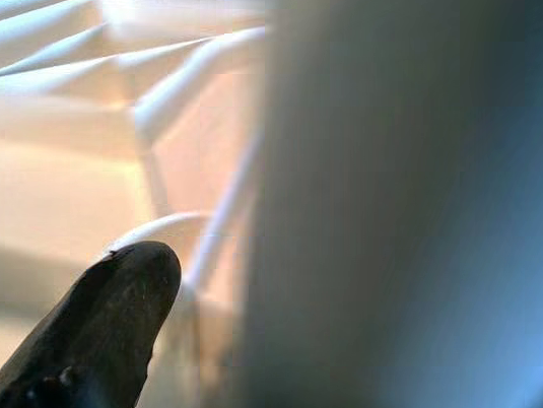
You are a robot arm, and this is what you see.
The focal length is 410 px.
Let me check the distance from the big pale leg at (417, 210) to the spot at (139, 337). No need to be exact.
=> Roughly 5 centimeters
Looking at this photo, what's the depth of the big pale leg at (417, 210)? No need to be exact.
=> Roughly 6 centimeters
Depth reading at the spot at (407, 255)? No need to be exact.
=> Roughly 6 centimeters
Kindly provide the distance between the spot at (139, 278) and the spot at (367, 233). No need to be exact.
=> Roughly 4 centimeters
